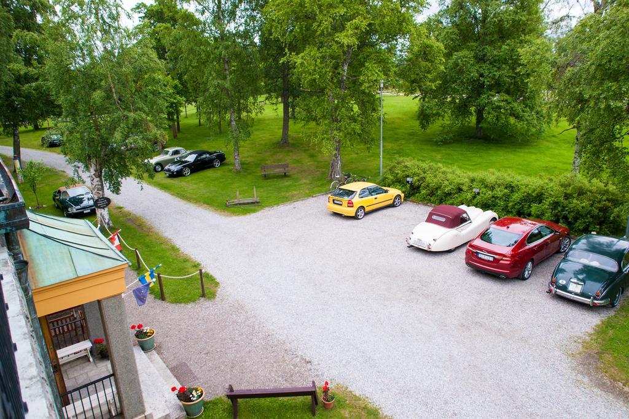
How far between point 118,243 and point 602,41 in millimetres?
15611

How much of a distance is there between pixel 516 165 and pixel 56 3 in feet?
84.0

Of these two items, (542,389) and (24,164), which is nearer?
(542,389)

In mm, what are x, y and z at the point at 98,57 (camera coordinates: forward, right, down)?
(16156, -8505, -6001)

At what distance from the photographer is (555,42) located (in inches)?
766

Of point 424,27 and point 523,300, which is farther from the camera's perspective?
point 424,27

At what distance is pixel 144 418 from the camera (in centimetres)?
766

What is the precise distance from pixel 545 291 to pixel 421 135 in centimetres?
2616

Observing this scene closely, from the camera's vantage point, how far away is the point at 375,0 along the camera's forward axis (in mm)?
21469

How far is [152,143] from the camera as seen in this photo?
17656 millimetres

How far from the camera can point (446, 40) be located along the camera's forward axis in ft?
103

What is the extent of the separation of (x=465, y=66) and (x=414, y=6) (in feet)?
33.0

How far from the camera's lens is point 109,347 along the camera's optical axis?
23.6 feet

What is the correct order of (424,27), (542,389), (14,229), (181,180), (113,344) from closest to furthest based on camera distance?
(14,229)
(113,344)
(542,389)
(424,27)
(181,180)

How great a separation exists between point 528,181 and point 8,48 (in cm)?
2786

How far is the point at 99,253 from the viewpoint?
7.23m

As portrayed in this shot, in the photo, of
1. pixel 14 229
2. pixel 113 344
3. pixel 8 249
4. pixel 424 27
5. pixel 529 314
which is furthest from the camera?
pixel 424 27

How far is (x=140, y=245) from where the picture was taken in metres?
17.1

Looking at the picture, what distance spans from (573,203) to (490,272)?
18.6ft

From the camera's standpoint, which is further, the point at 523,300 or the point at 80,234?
the point at 523,300

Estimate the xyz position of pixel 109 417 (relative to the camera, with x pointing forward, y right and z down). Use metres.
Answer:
(7.64, -3.81, 3.88)

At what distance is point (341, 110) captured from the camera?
75.3 feet

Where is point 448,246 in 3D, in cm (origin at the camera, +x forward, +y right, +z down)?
(1530, 501, 138)
